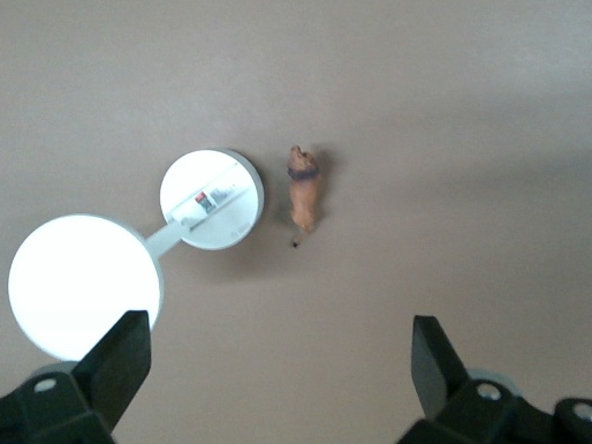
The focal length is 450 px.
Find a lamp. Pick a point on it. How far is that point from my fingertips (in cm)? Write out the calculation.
Where the fingertips would meet: pixel (281, 341), depth ≈ 16.4 cm
Lamp: pixel (84, 270), depth ≈ 34.4 cm
Forward = object depth − fingertip depth = 34.4 − 16.4 = 18.0 cm
Right of the fingertips ≈ -16.5 cm
Down from the fingertips ≈ 1.4 cm
Distance = √(forward² + right² + down²) = √(18.0² + (-16.5)² + 1.4²) = 24.5 cm
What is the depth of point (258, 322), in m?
0.575
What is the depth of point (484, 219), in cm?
53.0
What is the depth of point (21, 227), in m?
0.585
